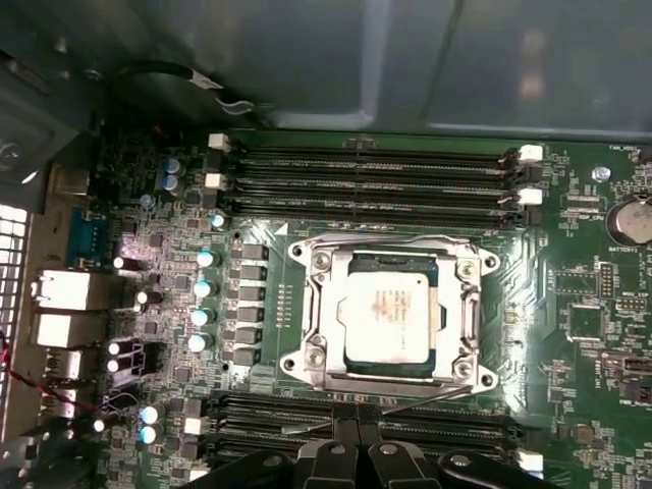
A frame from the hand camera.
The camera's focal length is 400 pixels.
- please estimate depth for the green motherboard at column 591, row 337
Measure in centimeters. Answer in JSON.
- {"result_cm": 18.8}
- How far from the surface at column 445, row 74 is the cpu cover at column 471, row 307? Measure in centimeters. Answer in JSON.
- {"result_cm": 10.2}
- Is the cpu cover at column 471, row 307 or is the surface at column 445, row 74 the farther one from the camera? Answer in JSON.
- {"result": "cpu cover at column 471, row 307"}
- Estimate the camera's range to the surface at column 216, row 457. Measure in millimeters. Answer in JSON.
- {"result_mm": 188}
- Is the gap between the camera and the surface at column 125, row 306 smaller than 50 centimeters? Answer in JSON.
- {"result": true}
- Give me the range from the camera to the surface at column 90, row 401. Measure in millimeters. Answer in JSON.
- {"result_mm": 199}
